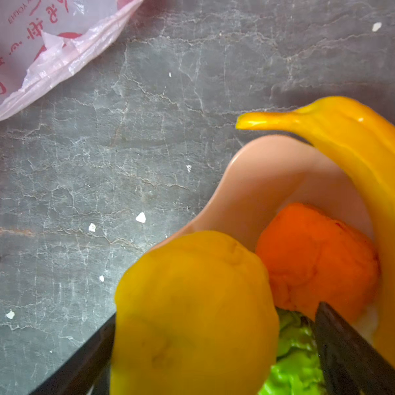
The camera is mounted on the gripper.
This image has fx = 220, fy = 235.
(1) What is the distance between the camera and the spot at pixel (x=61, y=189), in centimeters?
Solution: Approximately 22.3 cm.
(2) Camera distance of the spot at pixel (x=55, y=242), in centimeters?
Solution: Approximately 22.4 cm.
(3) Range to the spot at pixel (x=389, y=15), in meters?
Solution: Approximately 0.152 m.
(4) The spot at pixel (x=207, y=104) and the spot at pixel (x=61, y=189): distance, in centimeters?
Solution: Approximately 15.5 cm.
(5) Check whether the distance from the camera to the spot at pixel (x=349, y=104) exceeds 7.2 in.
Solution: Nope.
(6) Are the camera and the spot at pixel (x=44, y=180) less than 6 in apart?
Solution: Nope.
